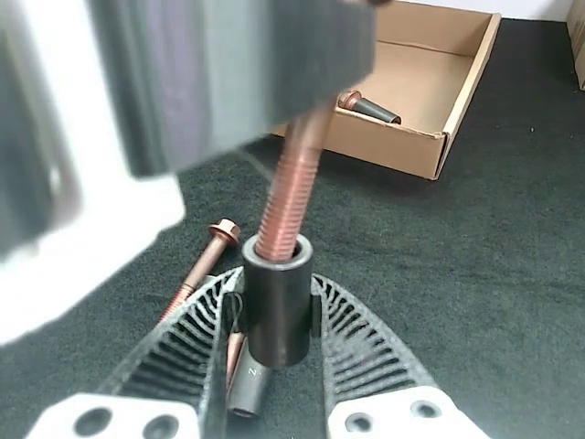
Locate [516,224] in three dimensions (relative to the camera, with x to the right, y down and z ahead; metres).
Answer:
(0.136, 0.007, 0.248)

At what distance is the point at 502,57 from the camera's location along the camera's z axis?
35.8cm

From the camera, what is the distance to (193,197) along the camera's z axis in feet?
0.985

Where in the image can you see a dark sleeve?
[277,315]

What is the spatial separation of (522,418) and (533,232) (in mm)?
106

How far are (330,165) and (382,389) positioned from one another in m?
0.226

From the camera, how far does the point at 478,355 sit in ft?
0.670

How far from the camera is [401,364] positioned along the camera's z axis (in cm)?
9.0

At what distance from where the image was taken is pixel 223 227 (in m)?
0.255

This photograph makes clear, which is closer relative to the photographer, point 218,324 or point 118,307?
point 218,324

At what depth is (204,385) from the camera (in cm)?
8.7

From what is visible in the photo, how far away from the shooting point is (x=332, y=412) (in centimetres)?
7.9

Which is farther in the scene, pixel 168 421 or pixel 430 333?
pixel 430 333

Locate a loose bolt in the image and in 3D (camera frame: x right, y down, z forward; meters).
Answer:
(199,264), at (-0.052, 0.030, 0.245)

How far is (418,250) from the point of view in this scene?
0.808 feet

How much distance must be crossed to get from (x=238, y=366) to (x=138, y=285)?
89mm

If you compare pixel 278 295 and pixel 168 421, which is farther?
pixel 278 295

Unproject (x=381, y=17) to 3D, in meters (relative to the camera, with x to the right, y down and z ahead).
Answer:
(0.082, -0.173, 0.369)

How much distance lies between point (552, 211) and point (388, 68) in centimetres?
18.0
